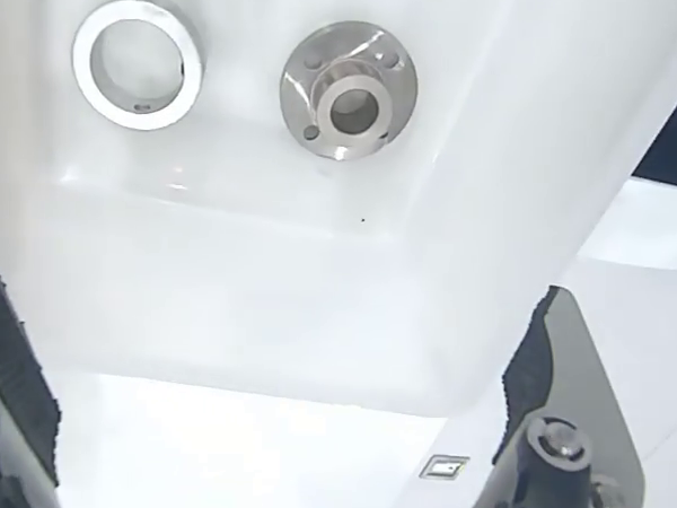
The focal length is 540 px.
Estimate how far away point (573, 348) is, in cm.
10.0
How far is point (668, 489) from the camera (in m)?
1.739
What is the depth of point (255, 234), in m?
0.270
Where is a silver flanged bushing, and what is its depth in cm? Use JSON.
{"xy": [348, 87], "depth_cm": 20.2}
